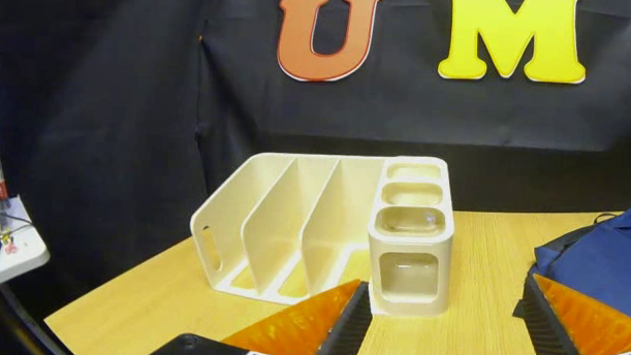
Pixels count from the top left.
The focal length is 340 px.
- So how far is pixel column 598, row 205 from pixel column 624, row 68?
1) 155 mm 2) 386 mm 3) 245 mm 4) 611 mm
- 2)
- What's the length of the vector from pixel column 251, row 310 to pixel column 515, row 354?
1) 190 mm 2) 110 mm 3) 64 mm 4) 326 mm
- 4)
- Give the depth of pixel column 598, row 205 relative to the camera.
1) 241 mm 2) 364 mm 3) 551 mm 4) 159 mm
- 3)
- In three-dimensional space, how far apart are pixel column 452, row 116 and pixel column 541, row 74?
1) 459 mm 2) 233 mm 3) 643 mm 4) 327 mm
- 2)
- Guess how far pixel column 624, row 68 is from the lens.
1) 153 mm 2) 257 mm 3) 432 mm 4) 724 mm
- 3)
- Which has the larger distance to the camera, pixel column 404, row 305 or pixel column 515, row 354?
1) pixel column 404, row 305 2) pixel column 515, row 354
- 1)
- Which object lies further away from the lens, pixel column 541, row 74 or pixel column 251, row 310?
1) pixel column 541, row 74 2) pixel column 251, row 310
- 1)
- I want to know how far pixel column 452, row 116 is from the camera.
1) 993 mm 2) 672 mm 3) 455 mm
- 2)
